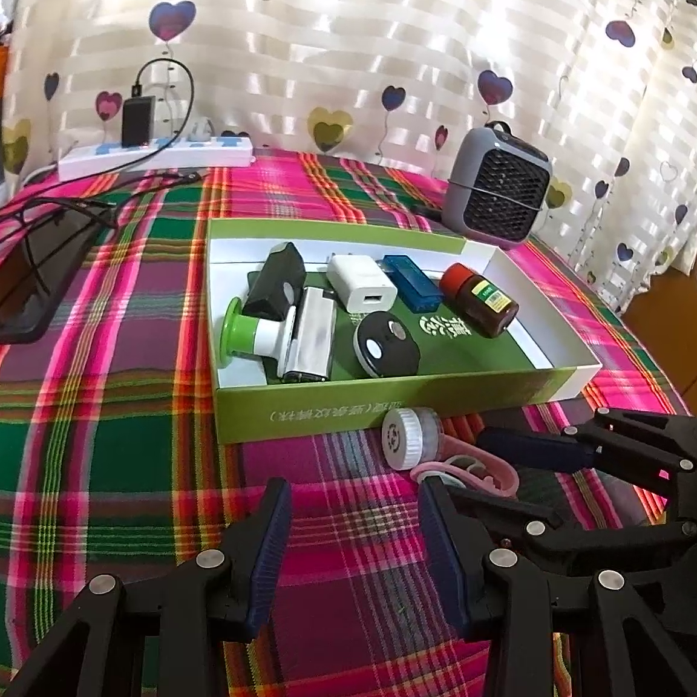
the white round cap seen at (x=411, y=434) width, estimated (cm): 3
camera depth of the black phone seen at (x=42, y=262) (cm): 18
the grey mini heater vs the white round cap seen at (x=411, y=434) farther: grey mini heater
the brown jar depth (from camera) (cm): 24
